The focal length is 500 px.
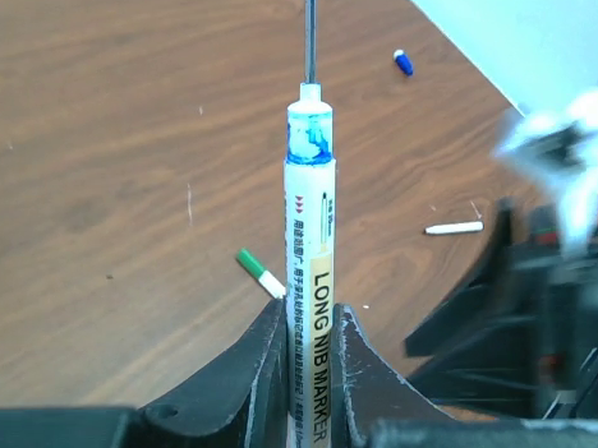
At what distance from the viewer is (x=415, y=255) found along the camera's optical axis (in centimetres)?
52.8

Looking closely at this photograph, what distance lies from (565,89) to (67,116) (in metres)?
0.68

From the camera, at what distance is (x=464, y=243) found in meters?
0.56

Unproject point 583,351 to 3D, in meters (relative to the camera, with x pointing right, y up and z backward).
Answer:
(0.145, -0.065, -0.241)

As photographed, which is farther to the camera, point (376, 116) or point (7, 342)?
point (376, 116)

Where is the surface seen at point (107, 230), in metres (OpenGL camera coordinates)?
(-0.164, -0.006, -0.442)

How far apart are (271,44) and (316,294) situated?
575 millimetres

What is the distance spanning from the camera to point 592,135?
0.22m

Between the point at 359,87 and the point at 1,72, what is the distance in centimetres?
39.2

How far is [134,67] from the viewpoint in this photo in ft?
1.80

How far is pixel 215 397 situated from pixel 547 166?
213mm

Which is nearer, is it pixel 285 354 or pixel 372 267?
pixel 285 354

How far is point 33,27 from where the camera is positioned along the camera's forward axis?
0.53 m

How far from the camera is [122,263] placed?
1.412ft

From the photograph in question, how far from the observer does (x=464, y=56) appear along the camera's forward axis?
0.76 m

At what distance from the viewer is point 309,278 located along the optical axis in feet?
0.37

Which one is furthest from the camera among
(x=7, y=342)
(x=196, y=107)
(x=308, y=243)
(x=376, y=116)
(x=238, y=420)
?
(x=376, y=116)

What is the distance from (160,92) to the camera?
1.768 feet

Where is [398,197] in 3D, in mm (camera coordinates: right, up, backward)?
(114, 31, -564)

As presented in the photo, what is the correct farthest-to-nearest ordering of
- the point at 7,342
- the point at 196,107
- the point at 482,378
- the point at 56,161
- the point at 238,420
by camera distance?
the point at 196,107 > the point at 56,161 > the point at 7,342 > the point at 482,378 > the point at 238,420

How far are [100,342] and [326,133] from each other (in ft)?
1.14

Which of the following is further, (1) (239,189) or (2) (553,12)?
(2) (553,12)

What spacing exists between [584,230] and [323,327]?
0.590 ft
